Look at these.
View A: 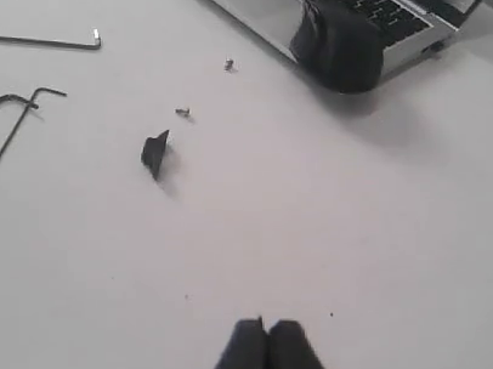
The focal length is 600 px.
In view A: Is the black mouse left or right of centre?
Right
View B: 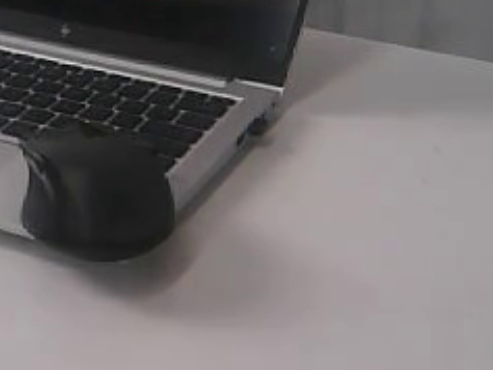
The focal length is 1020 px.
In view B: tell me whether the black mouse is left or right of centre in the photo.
Left
